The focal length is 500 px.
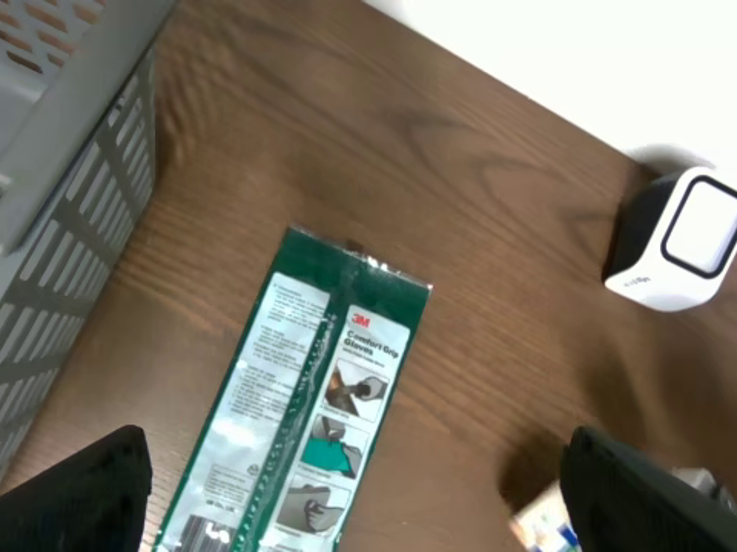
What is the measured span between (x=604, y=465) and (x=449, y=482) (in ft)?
1.280

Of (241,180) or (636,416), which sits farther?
(636,416)

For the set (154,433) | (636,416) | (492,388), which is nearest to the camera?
(154,433)

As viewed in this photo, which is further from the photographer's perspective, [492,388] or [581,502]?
[492,388]

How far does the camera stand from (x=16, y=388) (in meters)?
0.248

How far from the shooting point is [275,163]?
17.45 inches

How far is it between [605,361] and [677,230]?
142mm

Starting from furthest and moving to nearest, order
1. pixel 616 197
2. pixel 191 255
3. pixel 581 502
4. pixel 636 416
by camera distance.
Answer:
pixel 616 197 > pixel 636 416 > pixel 191 255 > pixel 581 502

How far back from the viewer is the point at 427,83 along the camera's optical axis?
500 mm

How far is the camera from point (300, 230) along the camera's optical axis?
1.436 feet

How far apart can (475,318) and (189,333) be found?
0.256m

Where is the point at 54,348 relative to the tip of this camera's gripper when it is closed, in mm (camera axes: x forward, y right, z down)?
(192, -182, 9)

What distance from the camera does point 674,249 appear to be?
1.527 ft

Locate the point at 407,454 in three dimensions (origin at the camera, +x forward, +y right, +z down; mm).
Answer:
(434, 34, 155)

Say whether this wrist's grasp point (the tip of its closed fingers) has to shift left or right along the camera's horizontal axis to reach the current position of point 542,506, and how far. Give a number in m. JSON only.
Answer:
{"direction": "right", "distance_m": 0.139}

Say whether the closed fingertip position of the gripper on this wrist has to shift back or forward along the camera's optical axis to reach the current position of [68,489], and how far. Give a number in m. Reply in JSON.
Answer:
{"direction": "back", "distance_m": 0.026}

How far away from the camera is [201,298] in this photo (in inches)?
16.02

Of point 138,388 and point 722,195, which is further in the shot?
point 722,195

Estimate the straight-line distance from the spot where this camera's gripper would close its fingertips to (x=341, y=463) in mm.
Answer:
330

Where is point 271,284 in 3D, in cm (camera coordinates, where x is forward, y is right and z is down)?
(41.6, -8.2, 0.7)

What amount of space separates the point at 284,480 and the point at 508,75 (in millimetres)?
442

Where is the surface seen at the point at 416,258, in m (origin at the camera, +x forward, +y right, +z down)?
(0.466, 0.044, -0.016)

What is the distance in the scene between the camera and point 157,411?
0.384 m

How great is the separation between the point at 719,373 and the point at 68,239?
617 mm

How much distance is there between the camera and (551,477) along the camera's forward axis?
1.535 feet

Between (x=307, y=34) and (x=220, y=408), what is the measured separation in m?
0.351

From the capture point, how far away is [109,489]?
0.079 meters
